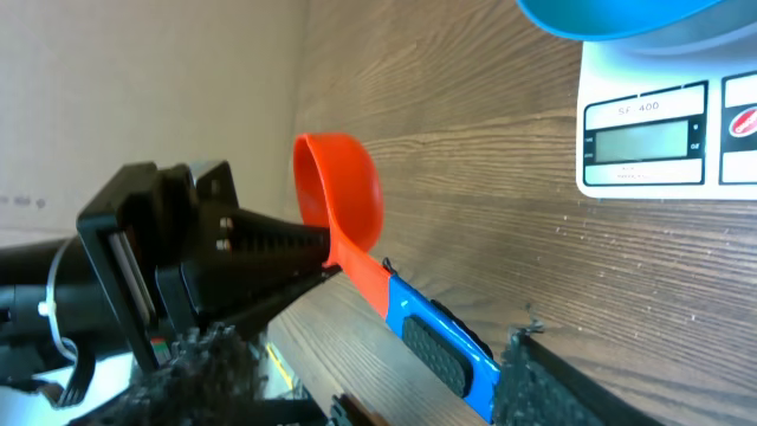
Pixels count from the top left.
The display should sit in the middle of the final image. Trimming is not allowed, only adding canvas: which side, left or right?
right

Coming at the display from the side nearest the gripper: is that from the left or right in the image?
left

